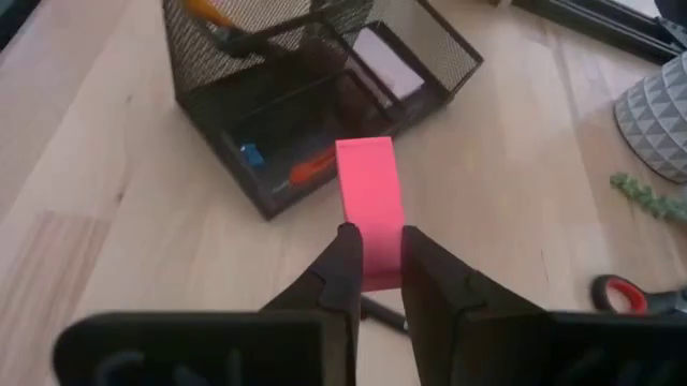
Q1. Which way could the pink eraser at (366, 160) slide in the image and risk hitting the scissors at (659, 303), left or right?
A1. right

Q2. To grab the pink eraser at (366, 160) from the side while staying clear of the scissors at (659, 303), approach from its left or right side, camera's view?
A2. left

Q3. Scrolling through this picture from its lower end, which of the scissors at (659, 303) or the pink eraser at (366, 160) do you come across first?
A3. the scissors

Q4. In a depth image where larger numbers mean farther from the camera, which would have the larger value, the pink eraser at (366, 160) or the scissors at (659, 303)?
A4. the scissors

